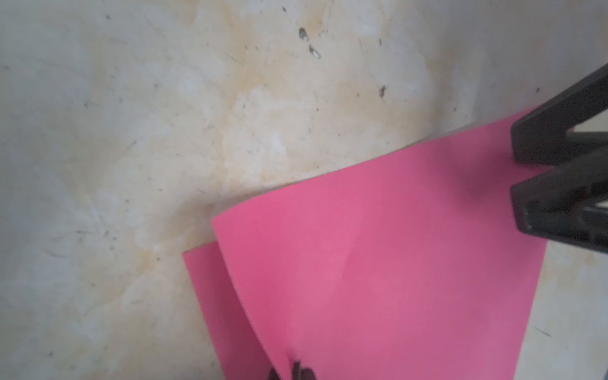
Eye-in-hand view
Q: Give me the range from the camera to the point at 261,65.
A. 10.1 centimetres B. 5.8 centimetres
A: A
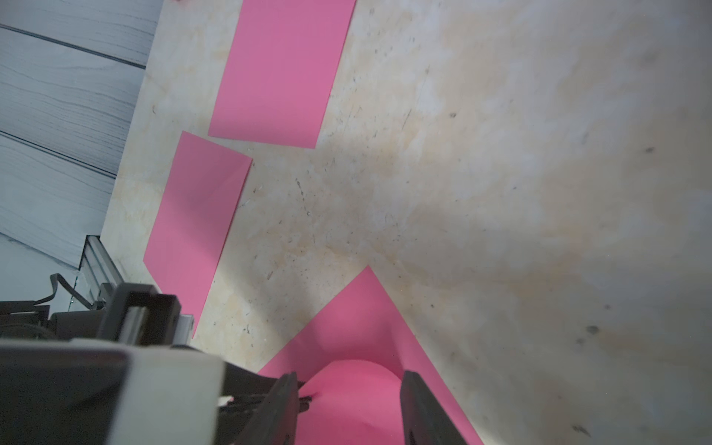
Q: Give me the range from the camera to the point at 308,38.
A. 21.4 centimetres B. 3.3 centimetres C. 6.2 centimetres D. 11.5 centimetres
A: A
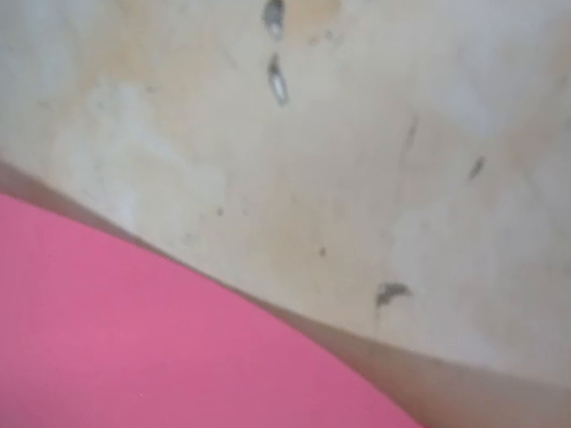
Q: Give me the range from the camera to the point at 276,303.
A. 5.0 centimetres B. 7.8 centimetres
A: B
